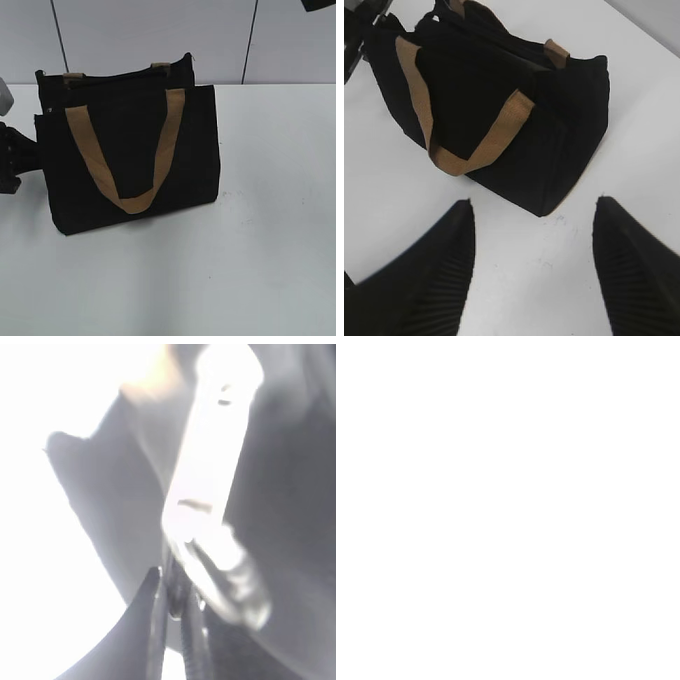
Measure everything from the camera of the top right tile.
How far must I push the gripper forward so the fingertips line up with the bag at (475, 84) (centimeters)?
22.8 centimetres
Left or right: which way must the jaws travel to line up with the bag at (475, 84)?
left
